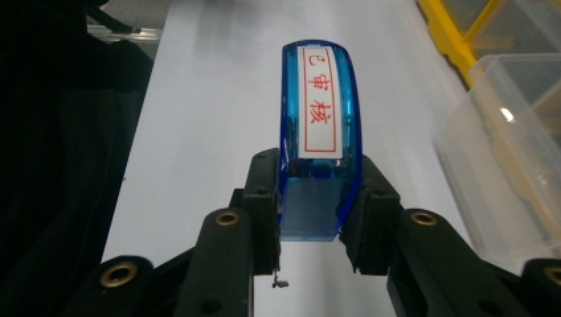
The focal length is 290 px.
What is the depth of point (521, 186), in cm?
16.9
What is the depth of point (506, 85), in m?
0.174
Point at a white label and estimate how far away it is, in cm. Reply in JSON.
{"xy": [320, 141], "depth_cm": 7.6}
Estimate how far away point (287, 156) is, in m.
0.077
